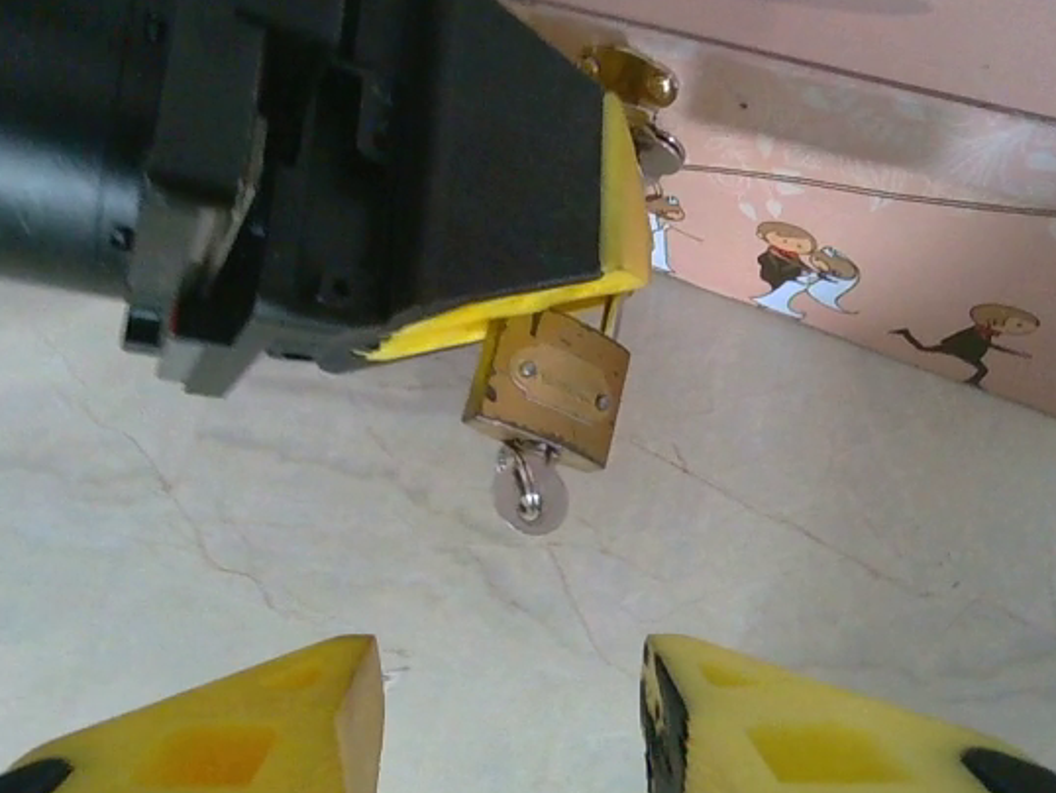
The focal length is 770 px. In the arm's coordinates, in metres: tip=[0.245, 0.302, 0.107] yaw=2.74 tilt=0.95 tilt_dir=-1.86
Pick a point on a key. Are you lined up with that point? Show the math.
Key: pixel (525, 495)
Where the gripper would land, going straight down: (578, 730)
Gap right in the image ~ -0.003 m
Gap up in the image ~ 0.039 m
Image right, in the arm's axes = (cos(yaw), sin(yaw)) = (cos(2.74), sin(2.74)) = (-0.920, 0.391)
Image up, in the arm's axes = (-sin(yaw), cos(yaw)) = (-0.391, -0.920)
Move = gap right * image right + gap up * image up = -0.003 * (-0.920, 0.391) + 0.039 * (-0.391, -0.920) = (-0.012, -0.037) m
New position = tip + move = (0.245, 0.302) + (-0.012, -0.037) = (0.233, 0.265) m
Length of the move = sqrt((-0.012)**2 + (-0.037)**2) = 0.039 m
Lined up (within 0.02 m)? 0.039 >= 0.02, so no
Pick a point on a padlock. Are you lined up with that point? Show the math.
Padlock: pixel (550, 387)
Where the gripper would land, going straight down: (578, 730)
Gap right in the image ~ 0.003 m
Gap up in the image ~ 0.057 m
Image right, in the arm's axes = (cos(yaw), sin(yaw)) = (cos(2.74), sin(2.74)) = (-0.920, 0.391)
Image up, in the arm's axes = (-sin(yaw), cos(yaw)) = (-0.391, -0.920)
Move = gap right * image right + gap up * image up = 0.003 * (-0.920, 0.391) + 0.057 * (-0.391, -0.920) = (-0.025, -0.051) m
New position = tip + move = (0.245, 0.302) + (-0.025, -0.051) = (0.220, 0.251) m
Length of the move = sqrt((-0.025)**2 + (-0.051)**2) = 0.057 m
Lined up (within 0.02 m)? 0.057 >= 0.02, so no
